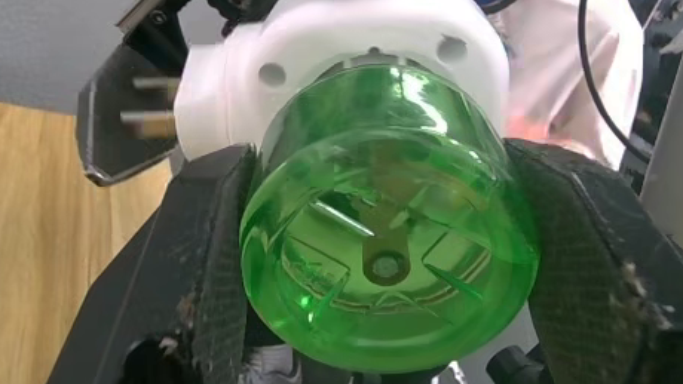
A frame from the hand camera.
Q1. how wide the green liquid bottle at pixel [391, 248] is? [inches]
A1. roughly 1.6 inches

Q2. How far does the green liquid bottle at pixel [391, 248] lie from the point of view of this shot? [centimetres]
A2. roughly 8.5 centimetres

